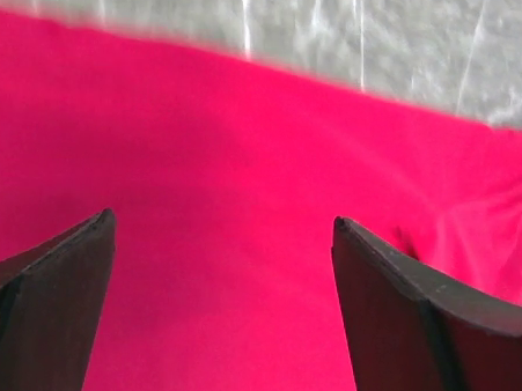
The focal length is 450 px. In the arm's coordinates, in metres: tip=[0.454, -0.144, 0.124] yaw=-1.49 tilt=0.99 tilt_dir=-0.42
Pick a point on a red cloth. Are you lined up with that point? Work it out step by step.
Red cloth: at (16, 124)
Spot straight below the gripper: (107, 193)
Error right in the picture ~ -0.043 m
Error up in the picture ~ 0.034 m
Picture right, in the arm's axes = (cos(yaw), sin(yaw)) = (cos(-1.49), sin(-1.49)) = (0.081, -0.997)
Picture up, in the arm's axes = (-sin(yaw), cos(yaw)) = (0.997, 0.081)
Move = error right * picture right + error up * picture up = -0.043 * (0.081, -0.997) + 0.034 * (0.997, 0.081) = (0.030, 0.046) m
Target = tip + move = (0.454, -0.144) + (0.030, 0.046) = (0.484, -0.098) m
Length of the move = sqrt(0.030**2 + 0.046**2) = 0.055 m
Lined up (within 0.02 m)? 0.055 >= 0.02, so no
